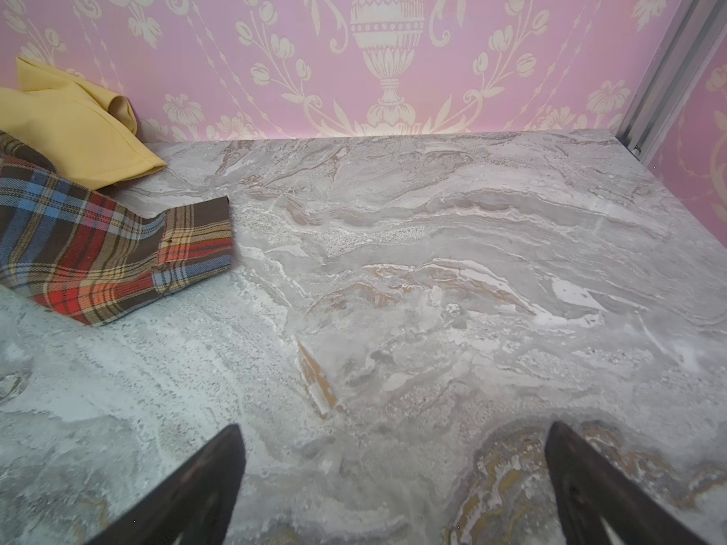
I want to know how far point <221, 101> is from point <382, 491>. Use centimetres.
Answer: 44.7 centimetres
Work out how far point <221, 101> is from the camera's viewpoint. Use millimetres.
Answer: 412 millimetres
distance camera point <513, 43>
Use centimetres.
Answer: 32.8 centimetres
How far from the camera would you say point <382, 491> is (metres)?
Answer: 0.152 metres
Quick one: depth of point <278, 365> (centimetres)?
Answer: 20.2 centimetres
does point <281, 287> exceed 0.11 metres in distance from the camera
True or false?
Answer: true
